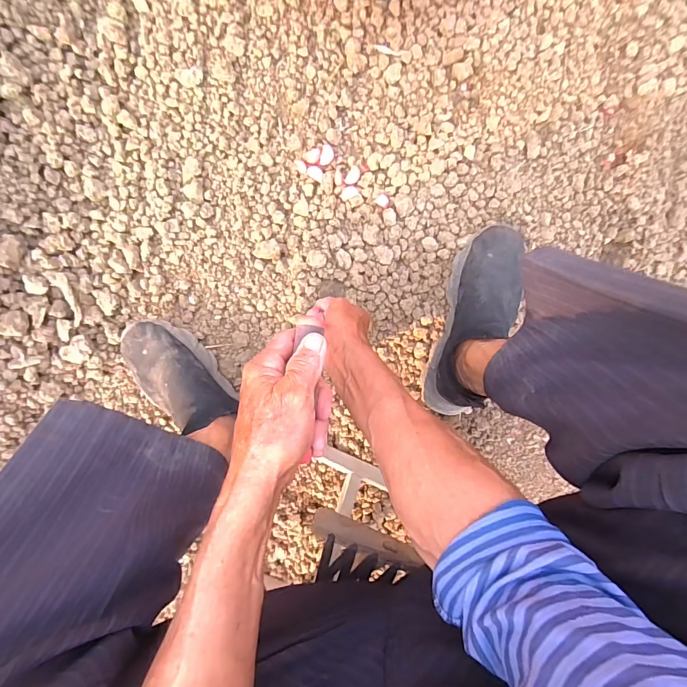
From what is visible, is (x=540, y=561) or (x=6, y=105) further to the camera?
(x=6, y=105)

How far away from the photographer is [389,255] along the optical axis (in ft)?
1.924

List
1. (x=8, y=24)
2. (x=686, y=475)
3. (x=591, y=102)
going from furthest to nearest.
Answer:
(x=591, y=102)
(x=8, y=24)
(x=686, y=475)

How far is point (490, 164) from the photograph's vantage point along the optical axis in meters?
0.586

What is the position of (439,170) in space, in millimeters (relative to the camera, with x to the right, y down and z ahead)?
(143, -258, 584)

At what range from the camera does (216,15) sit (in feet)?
1.816

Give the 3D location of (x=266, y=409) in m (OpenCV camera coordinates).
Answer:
(-0.053, 0.045, 0.269)

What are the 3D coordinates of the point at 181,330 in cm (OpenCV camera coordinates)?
(-23.6, -2.0, 57.1)

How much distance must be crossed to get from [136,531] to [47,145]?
1.718 ft

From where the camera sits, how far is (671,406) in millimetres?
235

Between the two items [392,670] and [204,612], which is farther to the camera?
[392,670]

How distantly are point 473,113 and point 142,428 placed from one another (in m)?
0.618

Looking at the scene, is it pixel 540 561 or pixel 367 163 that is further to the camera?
pixel 367 163

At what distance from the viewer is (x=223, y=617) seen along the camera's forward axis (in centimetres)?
23.8

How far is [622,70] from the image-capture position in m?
0.594

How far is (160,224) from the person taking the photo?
1.857 feet

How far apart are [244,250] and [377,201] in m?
0.211

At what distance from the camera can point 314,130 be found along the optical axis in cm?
57.5

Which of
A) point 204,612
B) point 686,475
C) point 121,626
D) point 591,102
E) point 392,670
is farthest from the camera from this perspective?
point 591,102

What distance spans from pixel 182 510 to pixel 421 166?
0.542 meters

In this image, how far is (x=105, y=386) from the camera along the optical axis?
59.3 cm

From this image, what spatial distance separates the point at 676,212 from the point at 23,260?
0.967 metres

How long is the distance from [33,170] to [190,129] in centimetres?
21.4
